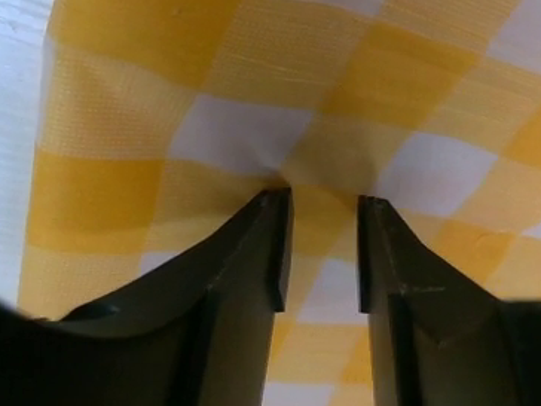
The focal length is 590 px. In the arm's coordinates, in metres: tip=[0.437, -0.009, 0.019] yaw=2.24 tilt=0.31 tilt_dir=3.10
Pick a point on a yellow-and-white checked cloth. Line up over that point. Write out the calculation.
Yellow-and-white checked cloth: at (513, 9)
Going straight down, the gripper lands at: (319, 207)
Error right in the image ≈ 0.041 m
Error up in the image ≈ 0.053 m
Image right, in the arm's axes = (cos(yaw), sin(yaw)) = (cos(2.24), sin(2.24)) = (-0.620, 0.784)
Image up, in the arm's axes = (-sin(yaw), cos(yaw)) = (-0.784, -0.620)
Move = error right * image right + error up * image up = 0.041 * (-0.620, 0.784) + 0.053 * (-0.784, -0.620) = (-0.067, -0.001) m
New position = tip + move = (0.437, -0.009) + (-0.067, -0.001) = (0.370, -0.010) m
Length of the move = sqrt((-0.067)^2 + (-0.001)^2) = 0.067 m
Lined up already (within 0.02 m)? 0.067 >= 0.02, so no
